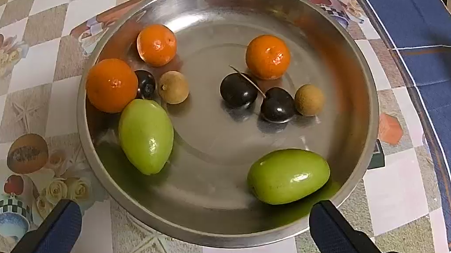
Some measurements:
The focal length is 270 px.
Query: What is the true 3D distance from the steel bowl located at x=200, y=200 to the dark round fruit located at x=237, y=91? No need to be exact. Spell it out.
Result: eight centimetres
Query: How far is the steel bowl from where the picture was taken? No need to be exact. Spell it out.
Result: nineteen centimetres
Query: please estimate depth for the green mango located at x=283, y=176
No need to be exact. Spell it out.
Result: sixteen centimetres
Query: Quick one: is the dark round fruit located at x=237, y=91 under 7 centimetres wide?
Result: yes
